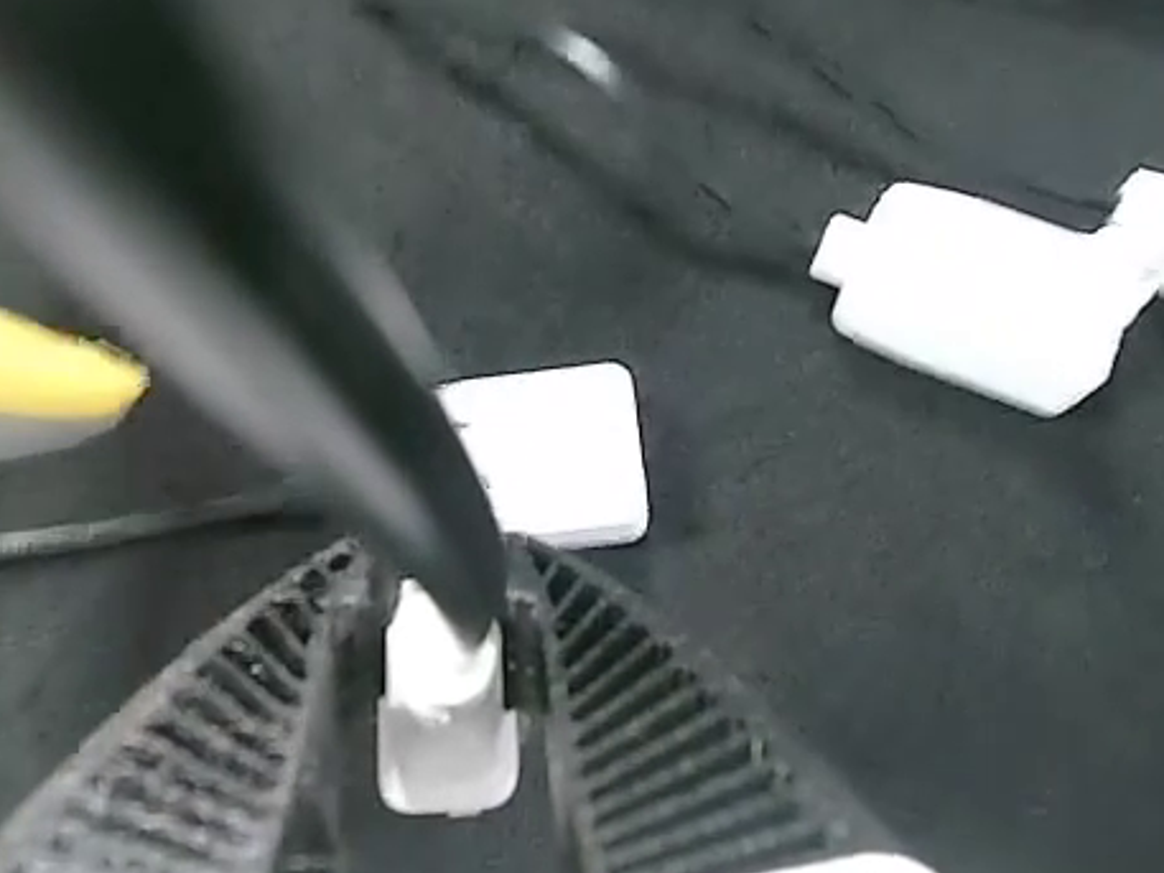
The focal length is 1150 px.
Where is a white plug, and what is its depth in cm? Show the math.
Position in the image: (447, 739)
Edge pixels: (383, 694), (503, 702)
Span in pixels = √((503 - 383)² + (702 - 694)²) = 120 px
True span ≈ 1.2 cm
Depth = focal length × true span / span in pixels = 1150 × 1.2 / 120 = 11.5 cm
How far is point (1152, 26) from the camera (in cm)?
25.5
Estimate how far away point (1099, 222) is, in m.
0.24
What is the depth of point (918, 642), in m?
0.22
